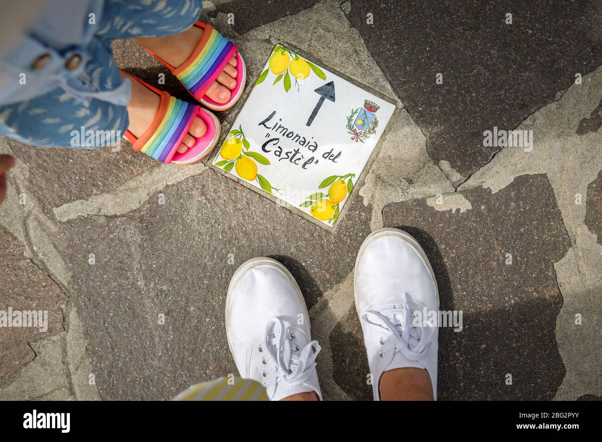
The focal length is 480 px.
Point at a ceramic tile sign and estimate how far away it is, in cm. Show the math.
Pixel: (303, 135)
Endpoints: (264, 190), (343, 80)
Size in pixels = √((343 - 264)² + (190 - 80)²) = 135 px
Physical size ≈ 18.3 cm
Depth = focal length · physical size / size in pixels = 480 · 18.3 / 135 = 65.1 cm
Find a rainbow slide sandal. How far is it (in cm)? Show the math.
Pixel: (209, 67)
Endpoints: (194, 24), (224, 109)
Size in pixels = √((224 - 194)² + (109 - 24)²) = 90 px
Physical size ≈ 11.5 cm
Depth = focal length · physical size / size in pixels = 480 · 11.5 / 90 = 61.3 cm
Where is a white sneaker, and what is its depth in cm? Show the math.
Pixel: (396, 304)
Endpoints: (386, 228), (435, 398)
Size in pixels = √((435 - 386)² + (398 - 228)²) = 177 px
Physical size ≈ 23.4 cm
Depth = focal length · physical size / size in pixels = 480 · 23.4 / 177 = 63.5 cm
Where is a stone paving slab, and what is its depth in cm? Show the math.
Pixel: (187, 279)
Endpoints: (86, 327), (358, 199)
Size in pixels = √((358 - 86)² + (327 - 199)²) = 301 px
Physical size ≈ 40.6 cm
Depth = focal length · physical size / size in pixels = 480 · 40.6 / 301 = 64.7 cm
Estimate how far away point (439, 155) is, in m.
0.64
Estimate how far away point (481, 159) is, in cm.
63.3
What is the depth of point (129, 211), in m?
0.65
